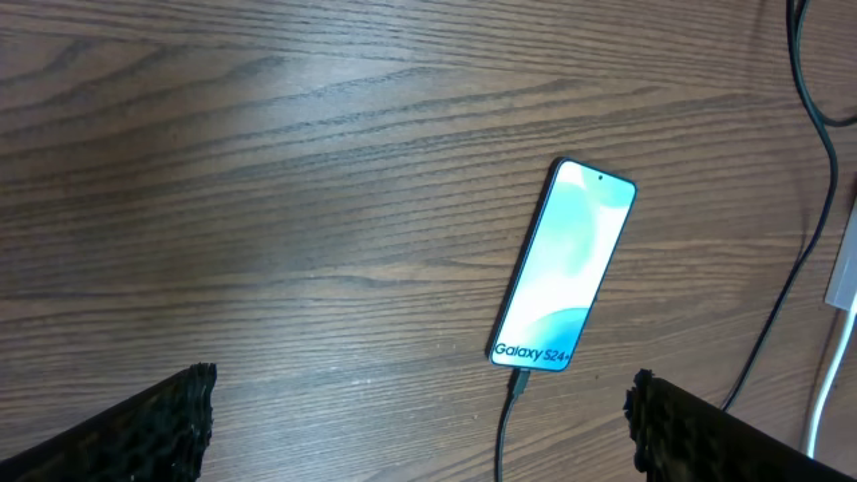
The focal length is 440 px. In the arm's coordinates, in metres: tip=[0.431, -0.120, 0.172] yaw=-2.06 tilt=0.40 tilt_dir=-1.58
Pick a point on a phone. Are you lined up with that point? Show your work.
Phone: pixel (587, 196)
Spot straight below the gripper: (321, 220)
Error right in the picture ≈ 0.183 m
Error up in the picture ≈ 0.007 m
Picture right, in the arm's axes = (cos(yaw), sin(yaw)) = (cos(-2.06), sin(-2.06)) = (-0.470, -0.883)
Picture up, in the arm's axes = (-sin(yaw), cos(yaw)) = (0.883, -0.470)
Move = error right * picture right + error up * picture up = 0.183 * (-0.470, -0.883) + 0.007 * (0.883, -0.470) = (-0.080, -0.165) m
Target = tip + move = (0.431, -0.120) + (-0.080, -0.165) = (0.351, -0.285) m
Length of the move = sqrt((-0.080)^2 + (-0.165)^2) = 0.183 m
Lined up (within 0.02 m)? 0.183 >= 0.02, so no
